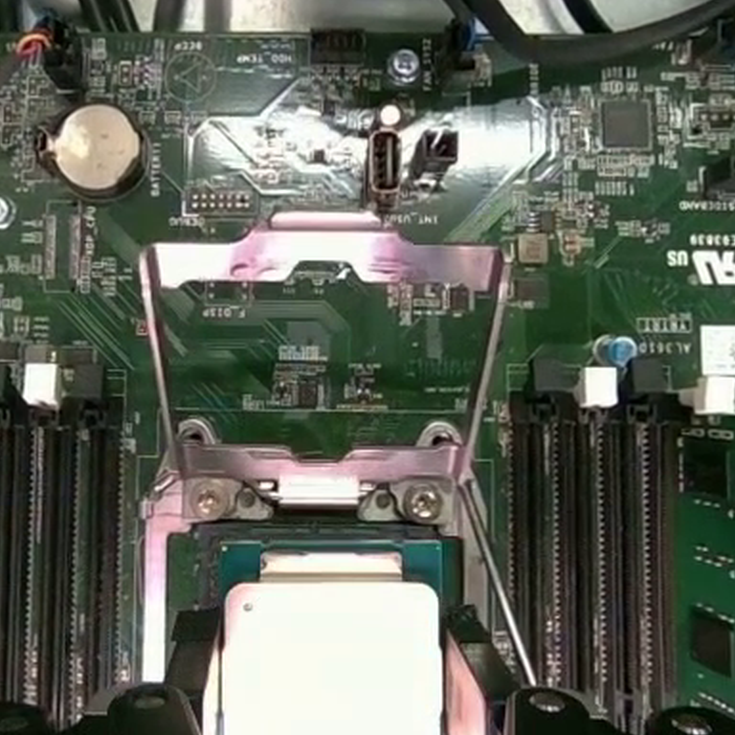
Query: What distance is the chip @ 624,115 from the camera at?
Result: 0.18m
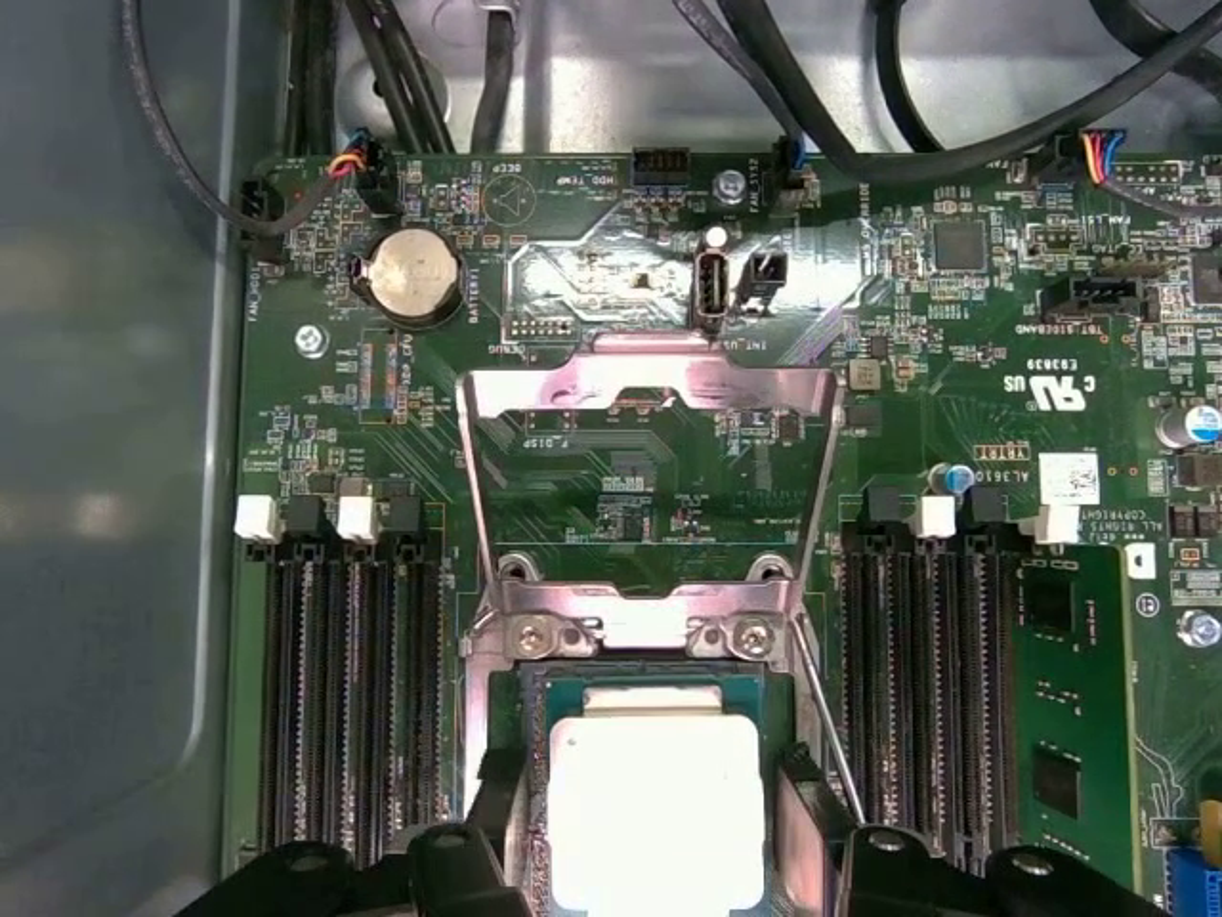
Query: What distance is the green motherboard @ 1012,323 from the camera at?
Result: 0.17m
